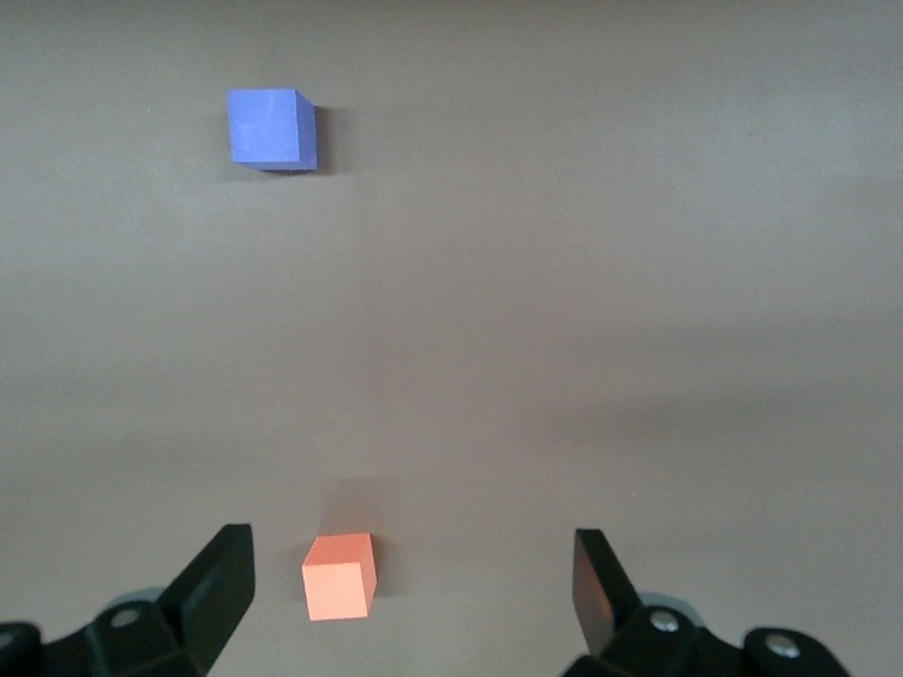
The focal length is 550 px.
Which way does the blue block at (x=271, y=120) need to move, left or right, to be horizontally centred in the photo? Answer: right
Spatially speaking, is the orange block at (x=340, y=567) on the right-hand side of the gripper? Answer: No.
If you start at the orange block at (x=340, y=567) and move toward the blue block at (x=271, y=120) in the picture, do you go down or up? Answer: up
